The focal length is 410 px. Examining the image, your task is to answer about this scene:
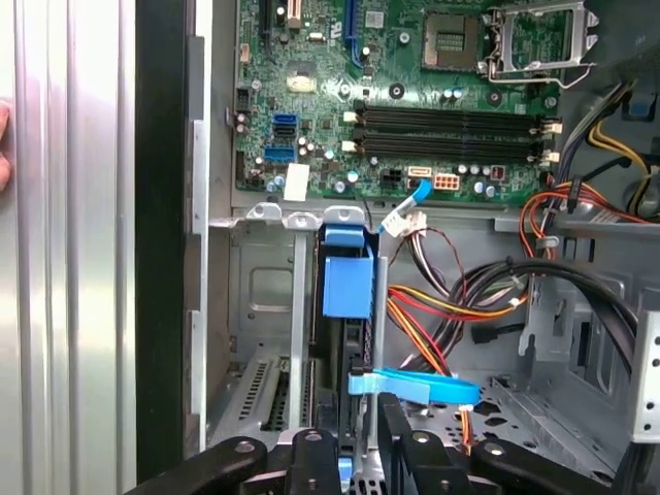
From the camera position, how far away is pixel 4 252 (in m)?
0.328

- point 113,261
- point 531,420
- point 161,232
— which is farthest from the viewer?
point 113,261

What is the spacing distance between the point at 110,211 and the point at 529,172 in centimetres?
33.3

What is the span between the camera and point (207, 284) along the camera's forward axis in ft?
0.549

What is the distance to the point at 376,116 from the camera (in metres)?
0.299

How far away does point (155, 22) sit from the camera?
0.486ft

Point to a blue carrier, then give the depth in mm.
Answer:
(349,279), 176 mm

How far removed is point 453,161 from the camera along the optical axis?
1.012 ft

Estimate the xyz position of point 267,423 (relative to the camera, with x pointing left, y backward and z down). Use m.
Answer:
(0.035, -0.230, 0.096)

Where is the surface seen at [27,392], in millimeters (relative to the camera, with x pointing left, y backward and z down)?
(255, -340, 118)

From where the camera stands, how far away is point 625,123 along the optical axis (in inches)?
12.56

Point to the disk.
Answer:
(353, 351)

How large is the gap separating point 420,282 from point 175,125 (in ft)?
0.762

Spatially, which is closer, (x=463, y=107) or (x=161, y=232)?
(x=161, y=232)

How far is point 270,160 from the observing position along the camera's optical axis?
30.4 centimetres

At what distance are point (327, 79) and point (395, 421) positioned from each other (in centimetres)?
25.4

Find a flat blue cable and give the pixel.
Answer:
(414, 387)

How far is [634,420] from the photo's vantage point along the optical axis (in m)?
0.181

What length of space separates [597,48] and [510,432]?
26.7 centimetres
